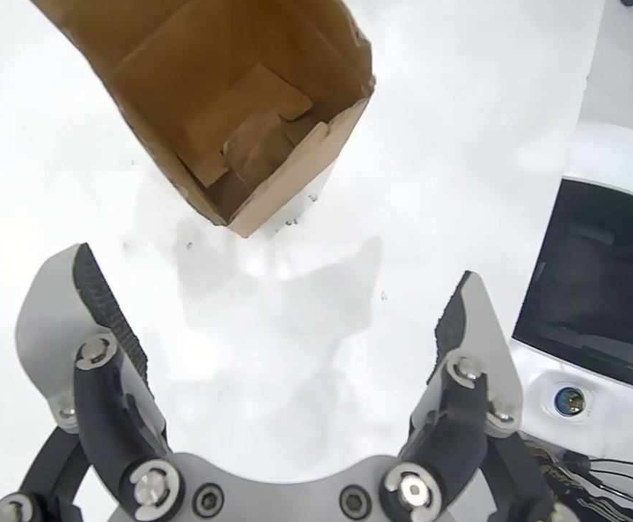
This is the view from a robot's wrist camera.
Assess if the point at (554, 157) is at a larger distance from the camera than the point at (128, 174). Yes
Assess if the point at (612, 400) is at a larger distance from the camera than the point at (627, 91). No
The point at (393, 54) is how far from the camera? Approximately 22.7 cm
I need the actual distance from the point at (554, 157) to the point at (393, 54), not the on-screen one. Approximately 12.6 cm
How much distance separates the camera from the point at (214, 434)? Approximately 21.3 cm
